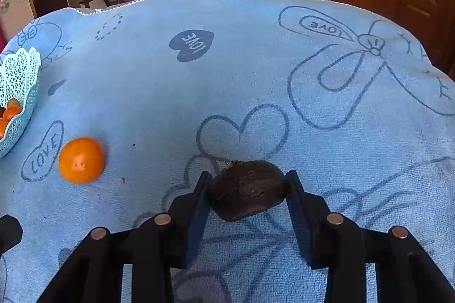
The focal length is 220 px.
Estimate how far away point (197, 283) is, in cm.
10.6
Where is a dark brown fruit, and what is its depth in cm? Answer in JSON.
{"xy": [251, 187], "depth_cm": 9.7}
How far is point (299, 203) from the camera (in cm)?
9.1
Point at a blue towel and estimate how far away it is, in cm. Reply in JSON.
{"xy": [183, 84], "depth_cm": 22.5}
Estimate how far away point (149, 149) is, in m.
0.171
